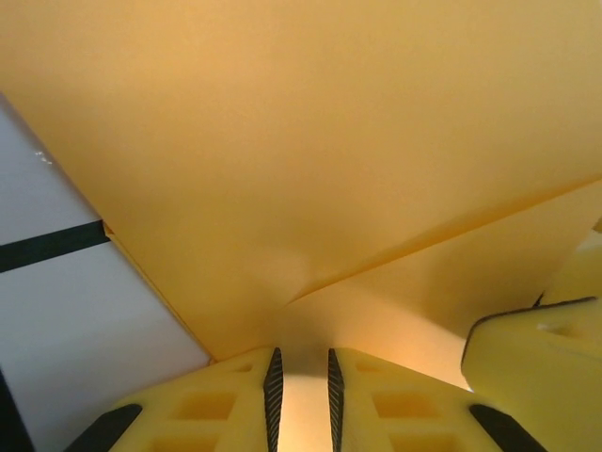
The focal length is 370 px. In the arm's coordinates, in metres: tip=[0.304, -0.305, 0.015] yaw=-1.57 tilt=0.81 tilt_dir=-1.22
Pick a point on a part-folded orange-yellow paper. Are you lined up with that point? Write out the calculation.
Part-folded orange-yellow paper: pixel (260, 146)
Going straight down, the gripper lands at: (304, 363)
Gap right in the picture ≈ -0.014 m
Gap up in the picture ≈ 0.053 m
Picture right, in the arm's axes = (cos(yaw), sin(yaw)) = (cos(-1.57), sin(-1.57)) = (0.001, -1.000)
Picture up, in the arm's axes = (-sin(yaw), cos(yaw)) = (1.000, 0.001)
Move = gap right * picture right + gap up * picture up = -0.014 * (0.001, -1.000) + 0.053 * (1.000, 0.001) = (0.053, 0.014) m
Goal = tip + move = (0.304, -0.305) + (0.053, 0.014) = (0.357, -0.291) m
Distance to move = sqrt(0.053^2 + 0.014^2) = 0.055 m
Lined up (within 0.02 m)? 0.055 >= 0.02, so no
